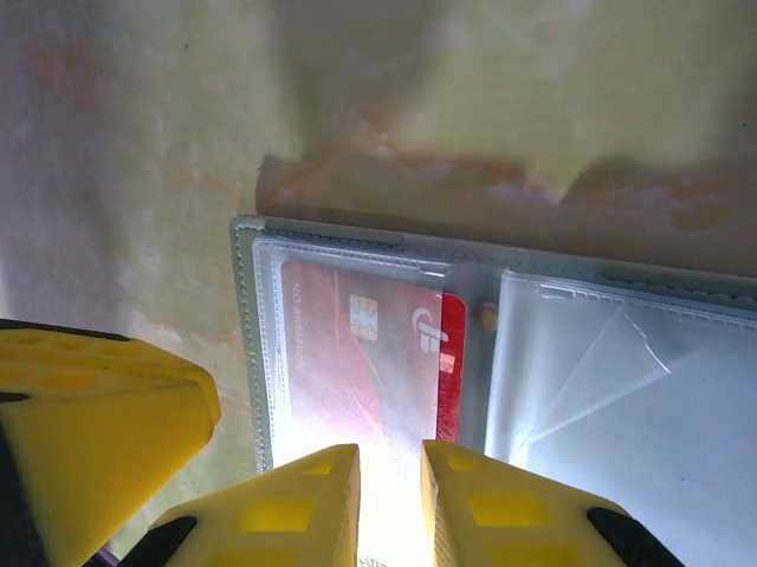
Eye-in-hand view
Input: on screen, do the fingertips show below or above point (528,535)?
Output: Above
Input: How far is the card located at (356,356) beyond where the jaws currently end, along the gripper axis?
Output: Approximately 3.6 centimetres
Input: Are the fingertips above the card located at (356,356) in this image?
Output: No
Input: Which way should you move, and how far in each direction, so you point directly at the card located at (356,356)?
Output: Left by 0.9 centimetres; up by 0.2 centimetres
